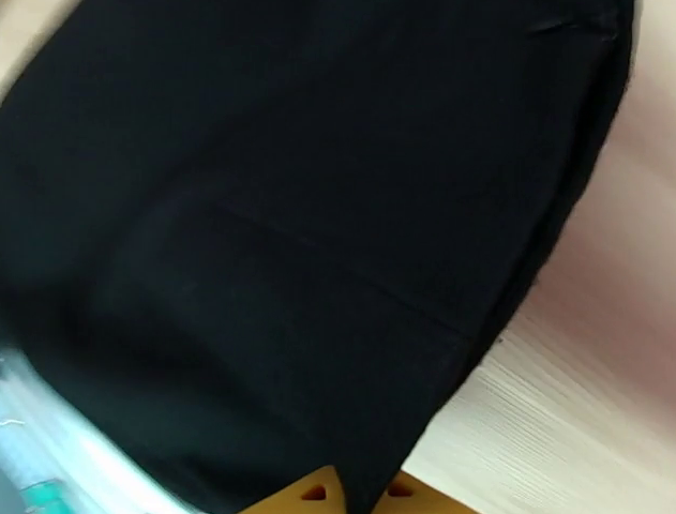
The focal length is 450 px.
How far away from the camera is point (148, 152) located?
0.23 metres

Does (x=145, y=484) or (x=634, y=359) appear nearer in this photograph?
(x=634, y=359)

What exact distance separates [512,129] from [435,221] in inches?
2.23

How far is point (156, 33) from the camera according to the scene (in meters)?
0.23

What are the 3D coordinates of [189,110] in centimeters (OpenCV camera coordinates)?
(-8.0, -7.8, 22.4)

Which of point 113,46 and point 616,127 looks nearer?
point 616,127

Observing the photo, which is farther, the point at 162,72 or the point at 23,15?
the point at 23,15

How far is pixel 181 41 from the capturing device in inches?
8.97

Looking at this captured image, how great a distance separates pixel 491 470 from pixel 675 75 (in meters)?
0.23

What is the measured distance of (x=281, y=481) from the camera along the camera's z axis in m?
0.20

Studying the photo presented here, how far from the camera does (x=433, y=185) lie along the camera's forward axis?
0.640 feet

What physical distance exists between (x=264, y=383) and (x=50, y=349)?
0.500ft

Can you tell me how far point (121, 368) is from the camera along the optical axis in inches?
8.77

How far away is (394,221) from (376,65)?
7.7 cm

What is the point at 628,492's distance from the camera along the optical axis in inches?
6.86

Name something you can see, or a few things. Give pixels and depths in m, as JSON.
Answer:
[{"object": "black fabric", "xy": [284, 194], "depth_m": 0.209}]

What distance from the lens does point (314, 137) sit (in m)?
0.21

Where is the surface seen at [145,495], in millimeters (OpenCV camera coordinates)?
(-119, 145, 227)
